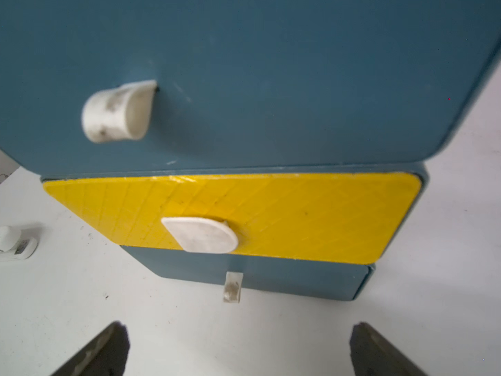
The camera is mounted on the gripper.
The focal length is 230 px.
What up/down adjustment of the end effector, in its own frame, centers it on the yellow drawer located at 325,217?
Up by 3.6 cm
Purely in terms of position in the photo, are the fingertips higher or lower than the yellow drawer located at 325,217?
Lower
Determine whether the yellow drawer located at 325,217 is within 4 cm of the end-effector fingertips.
No
